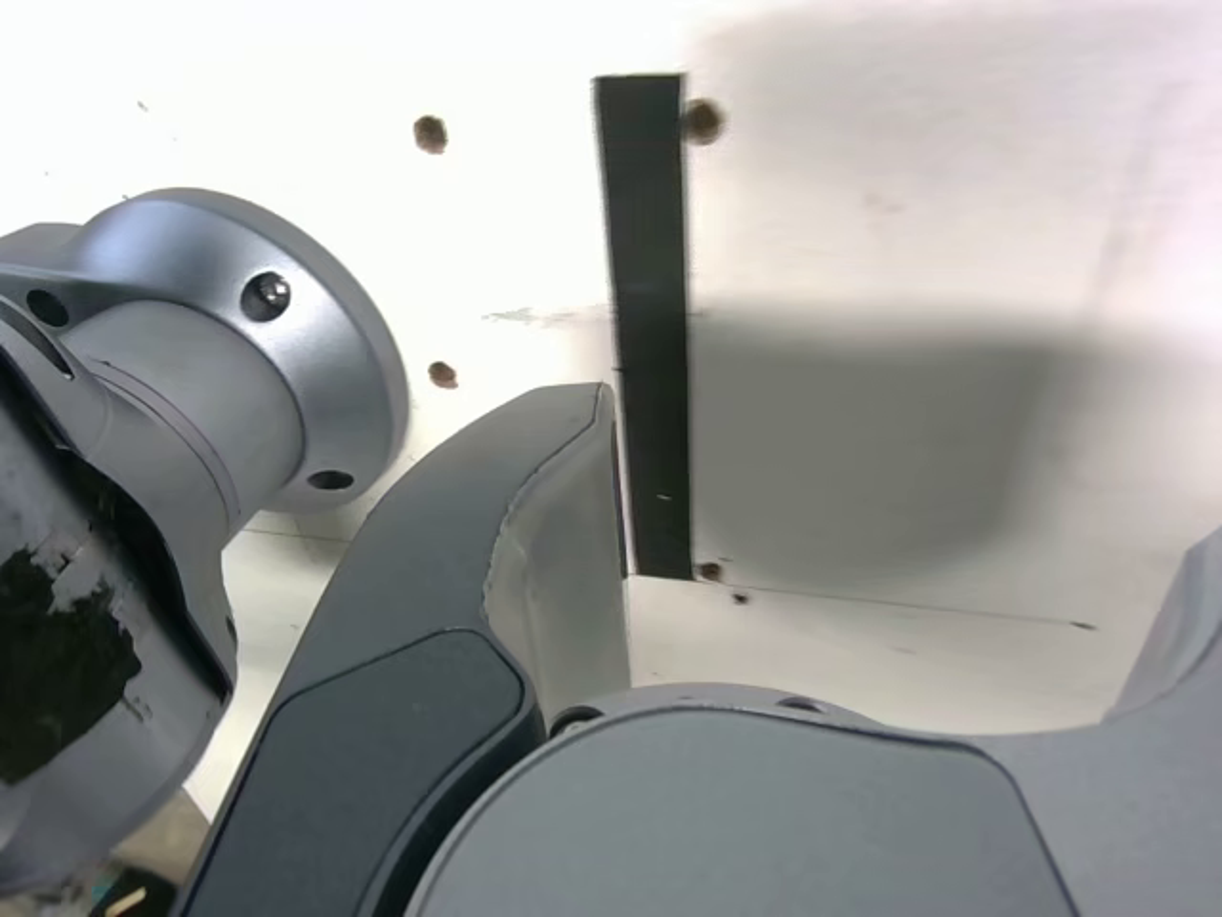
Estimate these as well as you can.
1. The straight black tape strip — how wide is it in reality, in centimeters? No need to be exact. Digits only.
2
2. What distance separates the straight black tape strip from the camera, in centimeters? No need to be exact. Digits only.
19
